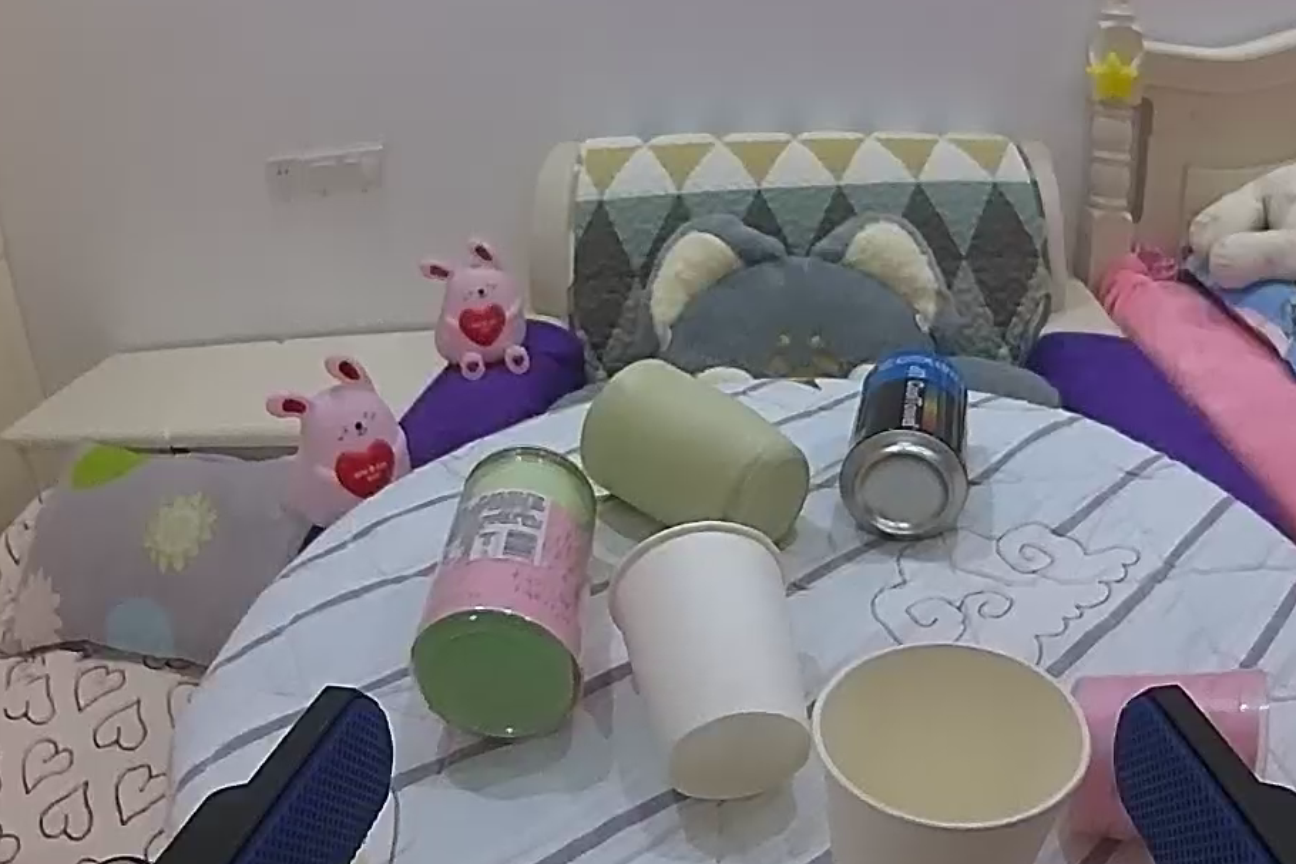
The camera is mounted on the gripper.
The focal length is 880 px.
Assuming the lens faces north, is the green cup east or west of the dark blue can @ 906,446? West.
If someone looked at this image through the back of the sheet, on which side of the dark blue can @ 906,446 would they see the green cup, right or left? Right.
If you read the image row by row starting at the bottom edge, which of the pink-and-green can @ 504,595 or the dark blue can @ 906,446 comes up first? The pink-and-green can.
If a loop walks image rows from top to bottom, which of the dark blue can @ 906,446 or the pink-and-green can @ 504,595 does it hit last? The pink-and-green can.
